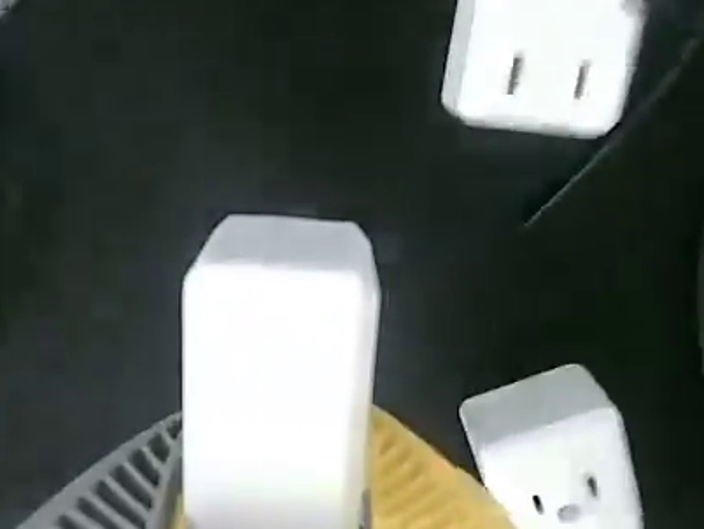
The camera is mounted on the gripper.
How far away from the viewer does the small cube socket @ x=556, y=468 sit?
Options: 293mm | 174mm | 493mm

174mm

How far away from the viewer does the surface at x=305, y=9 sit?
Options: 162mm | 40mm | 80mm

162mm

How far away from the viewer does the two-outlet socket @ x=552, y=13 sit?
Options: 146mm | 318mm | 692mm | 1508mm

146mm

How far away from the viewer does the white outlet socket block @ x=275, y=496 sit?
Options: 29mm | 54mm | 190mm | 101mm

101mm

How far away from the viewer does the surface at x=65, y=21 sit?
Options: 45mm | 105mm | 159mm | 69mm

159mm

How far away from the viewer does the surface at x=696, y=148 sit?
Options: 593mm | 176mm | 323mm

176mm

